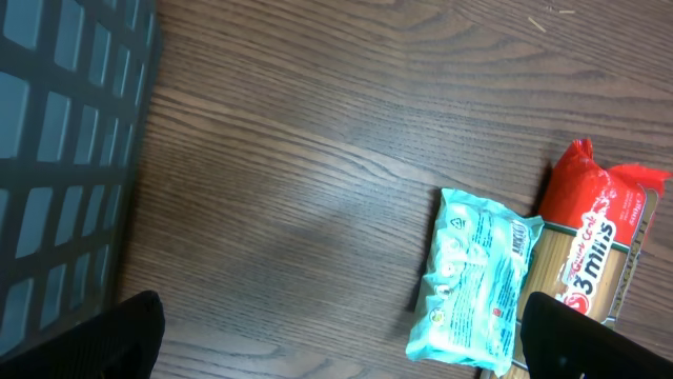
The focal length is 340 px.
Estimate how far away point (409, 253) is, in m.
0.271
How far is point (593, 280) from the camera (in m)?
0.250
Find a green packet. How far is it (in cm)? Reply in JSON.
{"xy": [485, 238], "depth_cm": 25.0}
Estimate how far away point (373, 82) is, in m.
0.267
